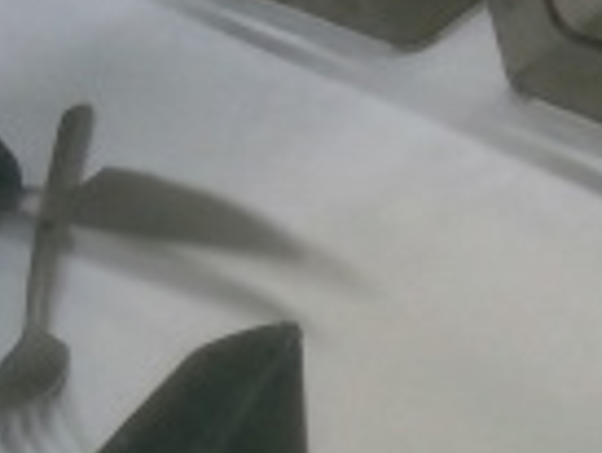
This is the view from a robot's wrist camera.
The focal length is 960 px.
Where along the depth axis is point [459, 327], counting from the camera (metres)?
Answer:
Roughly 0.247 m
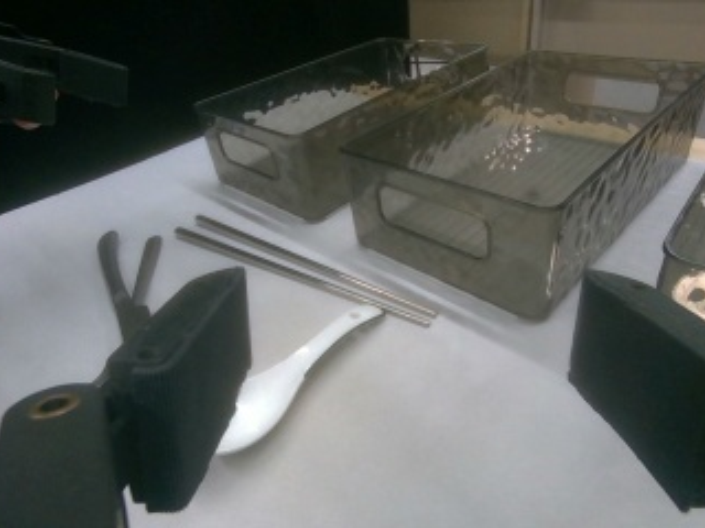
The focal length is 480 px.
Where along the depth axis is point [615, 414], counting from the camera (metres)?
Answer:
Roughly 0.083 m
